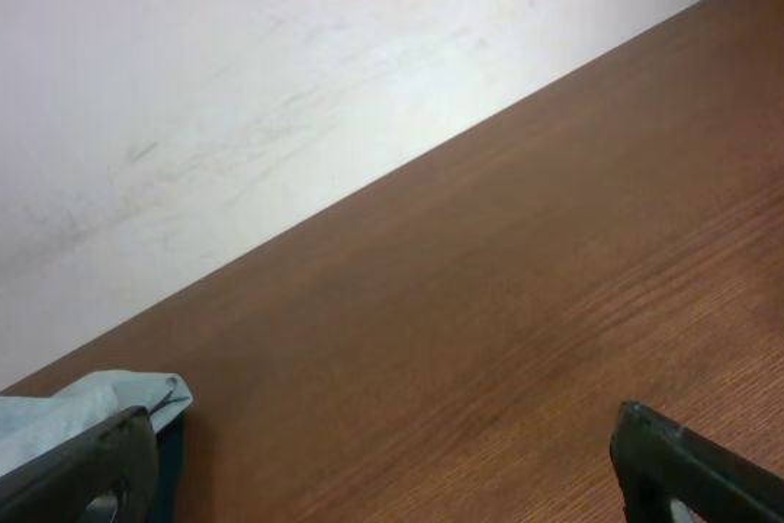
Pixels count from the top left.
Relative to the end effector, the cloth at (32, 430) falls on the left.
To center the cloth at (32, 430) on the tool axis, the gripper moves 19.9 cm left and 12.9 cm down.
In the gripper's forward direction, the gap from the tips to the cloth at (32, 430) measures 12.3 cm.
